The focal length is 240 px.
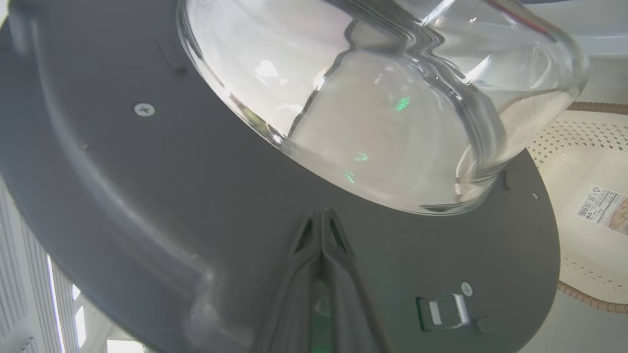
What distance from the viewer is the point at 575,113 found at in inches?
13.54
